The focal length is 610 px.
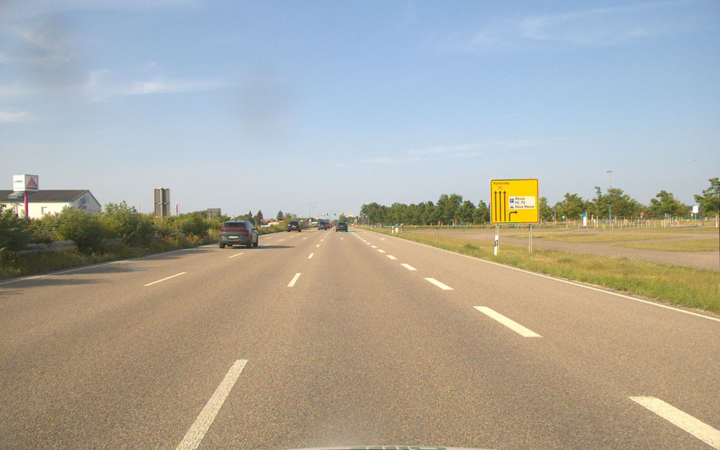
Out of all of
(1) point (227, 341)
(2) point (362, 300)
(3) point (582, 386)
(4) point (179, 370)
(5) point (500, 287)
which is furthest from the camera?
(5) point (500, 287)

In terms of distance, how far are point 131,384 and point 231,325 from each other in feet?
10.8

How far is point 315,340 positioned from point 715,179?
8506 centimetres

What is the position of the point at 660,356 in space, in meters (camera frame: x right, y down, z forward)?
(3.52, 1.54, 7.22)

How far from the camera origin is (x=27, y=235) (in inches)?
701

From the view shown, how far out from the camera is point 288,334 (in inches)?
330

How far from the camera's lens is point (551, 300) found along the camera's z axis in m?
12.3

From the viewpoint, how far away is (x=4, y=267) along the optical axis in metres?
17.0

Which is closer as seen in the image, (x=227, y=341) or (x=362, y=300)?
(x=227, y=341)

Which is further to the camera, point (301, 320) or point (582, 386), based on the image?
point (301, 320)

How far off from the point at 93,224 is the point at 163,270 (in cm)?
555

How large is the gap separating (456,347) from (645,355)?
2242 millimetres

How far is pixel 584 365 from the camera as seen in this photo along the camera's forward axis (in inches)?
263

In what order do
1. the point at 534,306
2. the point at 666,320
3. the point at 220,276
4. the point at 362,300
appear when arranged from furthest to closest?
1. the point at 220,276
2. the point at 362,300
3. the point at 534,306
4. the point at 666,320

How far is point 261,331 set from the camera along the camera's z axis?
28.4 ft

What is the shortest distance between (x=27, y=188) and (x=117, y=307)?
3108 inches

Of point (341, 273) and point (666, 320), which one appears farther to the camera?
point (341, 273)

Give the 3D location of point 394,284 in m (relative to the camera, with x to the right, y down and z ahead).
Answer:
(0.73, 1.54, 15.53)

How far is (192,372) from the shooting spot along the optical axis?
6.22 meters

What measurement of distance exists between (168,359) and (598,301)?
8.93m

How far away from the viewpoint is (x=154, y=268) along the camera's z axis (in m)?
20.5

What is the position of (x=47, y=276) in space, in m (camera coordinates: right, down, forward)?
(-9.07, 1.49, 17.22)

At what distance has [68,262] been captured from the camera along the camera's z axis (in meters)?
20.2
